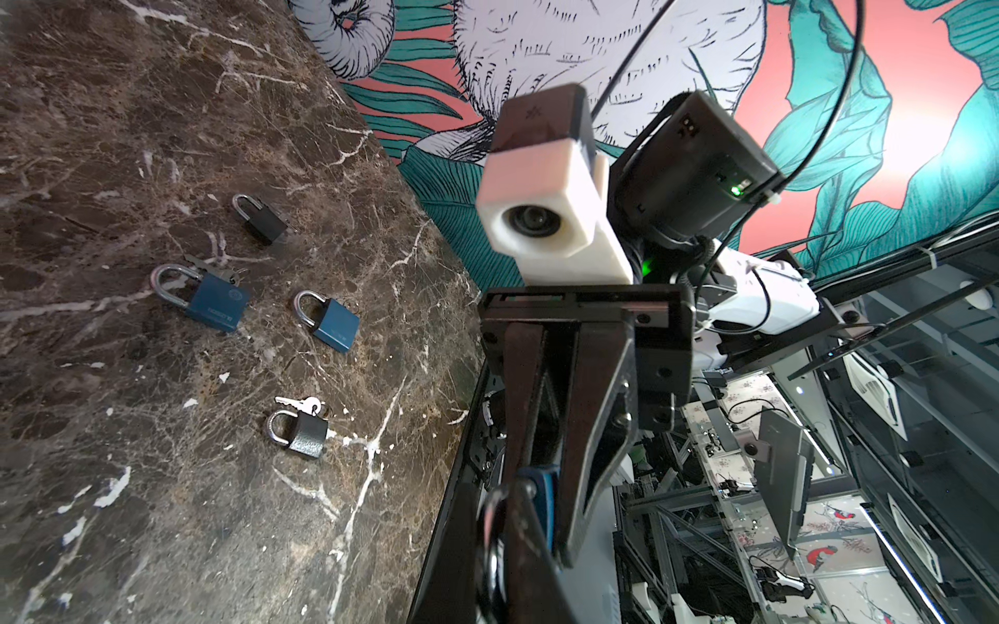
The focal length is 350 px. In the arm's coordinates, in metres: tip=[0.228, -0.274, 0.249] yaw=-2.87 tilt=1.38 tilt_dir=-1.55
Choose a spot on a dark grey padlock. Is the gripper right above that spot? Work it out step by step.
Dark grey padlock: pixel (310, 427)
Going straight down, the gripper lands at: (142, 600)
Gap right in the picture ≈ 0.054 m
Gap up in the picture ≈ 0.115 m
Picture right, in the arm's axes = (cos(yaw), sin(yaw)) = (cos(-2.87), sin(-2.87)) = (-0.963, -0.268)
Picture up, in the arm's axes = (-sin(yaw), cos(yaw)) = (0.268, -0.963)
Move = gap right × picture right + gap up × picture up = 0.054 × (-0.963, -0.268) + 0.115 × (0.268, -0.963) = (-0.021, -0.125) m
Goal = tip + move = (0.228, -0.274) + (-0.021, -0.125) = (0.207, -0.399) m
Distance to move = √((-0.021)² + (-0.125)²) = 0.127 m
Lined up (within 0.02 m)? 0.127 ≥ 0.02, so no
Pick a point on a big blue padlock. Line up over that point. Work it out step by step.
Big blue padlock: pixel (216, 304)
Going straight down, the gripper lands at: (142, 600)
Gap right in the picture ≈ -0.055 m, after correcting for the viewing angle (in raw pixels, the point is right of the landing spot)
Gap up in the picture ≈ 0.169 m
Picture right, in the arm's axes = (cos(yaw), sin(yaw)) = (cos(-2.87), sin(-2.87)) = (-0.963, -0.268)
Picture up, in the arm's axes = (-sin(yaw), cos(yaw)) = (0.268, -0.963)
Move = gap right × picture right + gap up × picture up = -0.055 × (-0.963, -0.268) + 0.169 × (0.268, -0.963) = (0.098, -0.148) m
Goal = tip + move = (0.228, -0.274) + (0.098, -0.148) = (0.326, -0.422) m
Distance to move = √(0.098² + (-0.148)²) = 0.178 m
Lined up before the move (within 0.02 m)? 0.178 ≥ 0.02, so no
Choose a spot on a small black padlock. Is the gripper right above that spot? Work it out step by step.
Small black padlock: pixel (265, 224)
Going straight down, the gripper lands at: (142, 600)
Gap right in the picture ≈ -0.059 m, after correcting for the viewing angle (in raw pixels, the point is right of the landing spot)
Gap up in the picture ≈ 0.273 m
Picture right, in the arm's axes = (cos(yaw), sin(yaw)) = (cos(-2.87), sin(-2.87)) = (-0.963, -0.268)
Picture up, in the arm's axes = (-sin(yaw), cos(yaw)) = (0.268, -0.963)
Move = gap right × picture right + gap up × picture up = -0.059 × (-0.963, -0.268) + 0.273 × (0.268, -0.963) = (0.130, -0.247) m
Goal = tip + move = (0.228, -0.274) + (0.130, -0.247) = (0.358, -0.521) m
Distance to move = √(0.130² + (-0.247)²) = 0.279 m
Lined up (within 0.02 m)? 0.279 ≥ 0.02, so no
